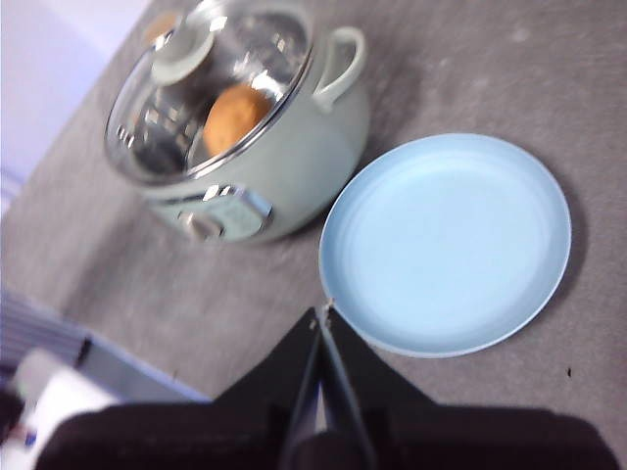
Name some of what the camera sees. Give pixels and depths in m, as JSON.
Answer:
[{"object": "plate", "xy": [446, 240], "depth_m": 0.374}]

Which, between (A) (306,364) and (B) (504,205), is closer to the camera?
(A) (306,364)

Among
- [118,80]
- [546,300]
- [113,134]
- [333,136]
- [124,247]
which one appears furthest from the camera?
[118,80]

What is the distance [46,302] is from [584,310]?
626 mm

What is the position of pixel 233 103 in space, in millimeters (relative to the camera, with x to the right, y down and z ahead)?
(-85, -127, 430)

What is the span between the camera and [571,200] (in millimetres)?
346

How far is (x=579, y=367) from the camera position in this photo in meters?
0.295

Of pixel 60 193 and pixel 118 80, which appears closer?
pixel 60 193

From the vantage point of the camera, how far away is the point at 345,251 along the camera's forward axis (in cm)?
41.1

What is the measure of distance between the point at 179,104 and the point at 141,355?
0.279 metres

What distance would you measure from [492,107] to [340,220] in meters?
0.179

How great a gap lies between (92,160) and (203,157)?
0.325 m

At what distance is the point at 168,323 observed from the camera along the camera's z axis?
0.480 m

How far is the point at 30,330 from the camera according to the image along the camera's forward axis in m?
1.439

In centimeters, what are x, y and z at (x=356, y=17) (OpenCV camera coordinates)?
(4.5, -28.2, 57.8)

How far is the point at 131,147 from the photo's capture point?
0.441 metres

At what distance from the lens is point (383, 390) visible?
85 millimetres

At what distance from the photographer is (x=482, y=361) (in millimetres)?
323
